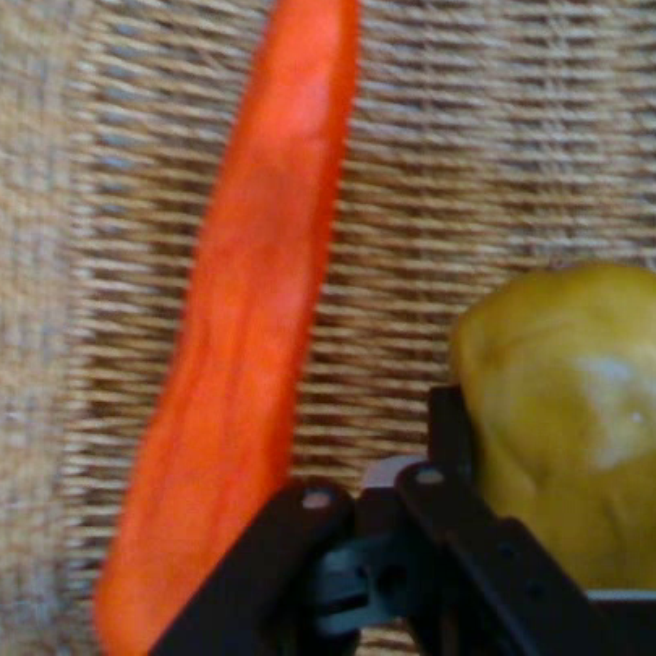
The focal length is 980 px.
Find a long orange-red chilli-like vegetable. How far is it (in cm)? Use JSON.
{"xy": [253, 318], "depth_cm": 21.6}
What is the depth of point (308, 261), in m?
0.220
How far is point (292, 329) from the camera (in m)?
0.219
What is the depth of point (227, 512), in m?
0.210
